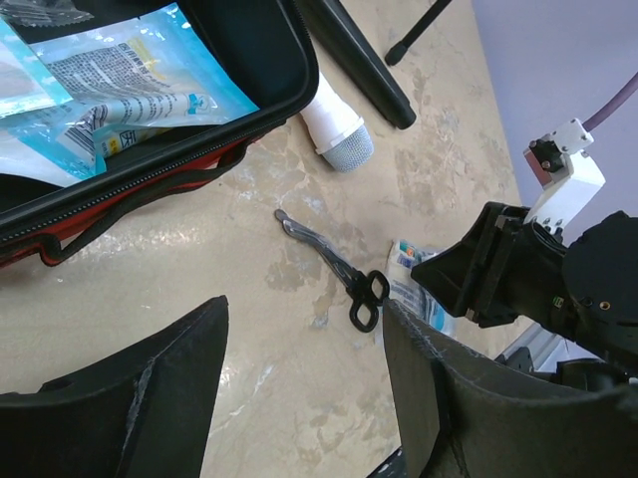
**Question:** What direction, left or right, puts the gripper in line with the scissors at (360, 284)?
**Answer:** right

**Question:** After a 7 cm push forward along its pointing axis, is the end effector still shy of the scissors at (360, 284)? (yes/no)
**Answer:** yes

